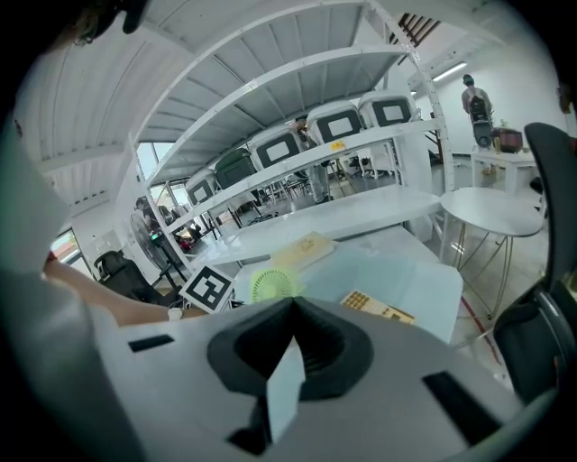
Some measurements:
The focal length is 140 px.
The spot at pixel 418,226 sits 102cm from the camera.
Along the camera's viewing axis, the spot at pixel 283,174 is 63cm out.
As the crow flies, the spot at pixel 323,113 to the spot at pixel 336,115 is 7cm.
The distance from the camera to the spot at pixel 364,217 is 70cm.
